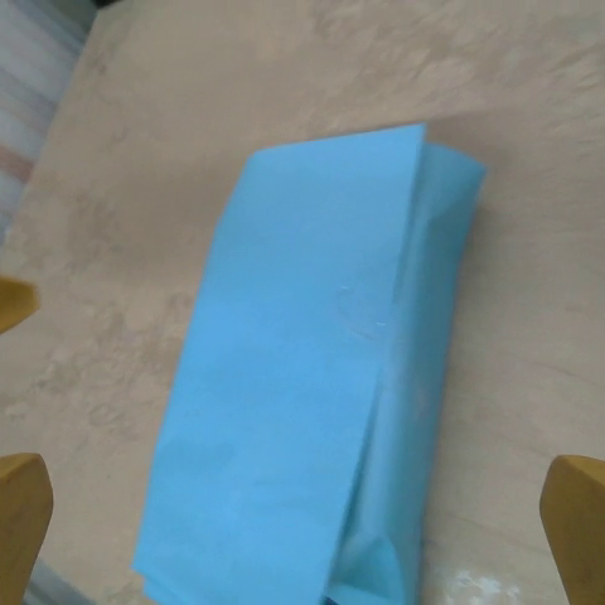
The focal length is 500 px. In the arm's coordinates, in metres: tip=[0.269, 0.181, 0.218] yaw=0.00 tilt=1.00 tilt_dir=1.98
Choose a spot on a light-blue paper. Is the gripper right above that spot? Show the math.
Light-blue paper: pixel (296, 448)
Where the gripper would land: (509, 503)
Error right in the picture ≈ -0.081 m
Error up in the picture ≈ 0.025 m
Picture right, in the arm's axes = (cos(yaw), sin(yaw)) = (cos(0.00), sin(0.00)) = (1.000, 0.000)
Picture up, in the arm's axes = (-sin(yaw), cos(yaw)) = (0.000, 1.000)
Move = error right * picture right + error up * picture up = -0.081 * (1.000, 0.000) + 0.025 * (0.000, 1.000) = (-0.081, 0.025) m
Target = tip + move = (0.269, 0.181) + (-0.081, 0.025) = (0.188, 0.206) m
Distance to move = sqrt((-0.081)^2 + 0.025^2) = 0.085 m
Lined up (within 0.02 m)? 0.085 >= 0.02, so no
